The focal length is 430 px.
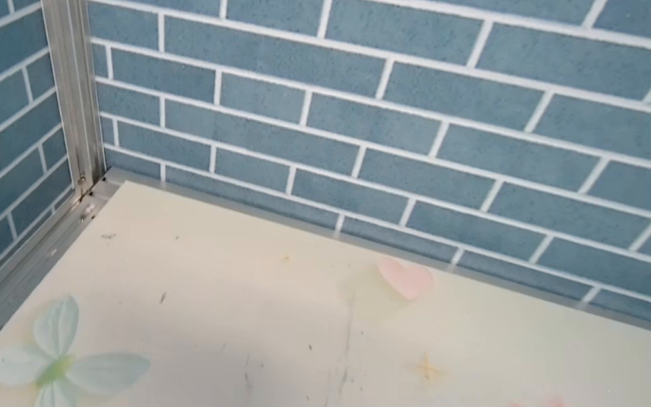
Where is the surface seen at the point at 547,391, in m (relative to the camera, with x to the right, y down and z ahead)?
(0.166, 0.138, 0.393)

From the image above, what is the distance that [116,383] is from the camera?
290 mm

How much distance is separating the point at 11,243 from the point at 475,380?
439 millimetres

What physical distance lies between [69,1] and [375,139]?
11.65 inches

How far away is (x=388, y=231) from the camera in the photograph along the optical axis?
0.467 meters

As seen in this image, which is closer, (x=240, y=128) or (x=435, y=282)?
(x=240, y=128)

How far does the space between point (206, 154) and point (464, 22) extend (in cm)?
24.5

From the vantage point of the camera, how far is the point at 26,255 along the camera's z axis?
35.2 centimetres

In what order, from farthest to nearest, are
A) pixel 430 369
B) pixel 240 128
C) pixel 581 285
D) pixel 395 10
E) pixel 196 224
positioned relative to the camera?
pixel 581 285
pixel 196 224
pixel 240 128
pixel 430 369
pixel 395 10

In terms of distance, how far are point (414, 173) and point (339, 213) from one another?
0.267 ft

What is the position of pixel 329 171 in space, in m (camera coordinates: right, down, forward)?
(0.000, -0.028, 0.430)

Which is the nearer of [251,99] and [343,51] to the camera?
[343,51]

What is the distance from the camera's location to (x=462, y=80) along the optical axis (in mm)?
372

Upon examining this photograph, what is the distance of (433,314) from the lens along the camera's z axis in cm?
42.4

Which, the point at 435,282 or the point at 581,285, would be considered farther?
the point at 581,285

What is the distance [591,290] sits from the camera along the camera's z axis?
49.6 cm

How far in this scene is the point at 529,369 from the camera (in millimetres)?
406

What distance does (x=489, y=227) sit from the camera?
45.6 cm

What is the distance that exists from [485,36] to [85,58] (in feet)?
1.112

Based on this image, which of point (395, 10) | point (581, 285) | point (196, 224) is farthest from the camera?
point (581, 285)

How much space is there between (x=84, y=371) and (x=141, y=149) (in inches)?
8.64

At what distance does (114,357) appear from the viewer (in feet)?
0.995

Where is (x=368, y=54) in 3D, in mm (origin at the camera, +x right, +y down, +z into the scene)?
(30, -111, 362)
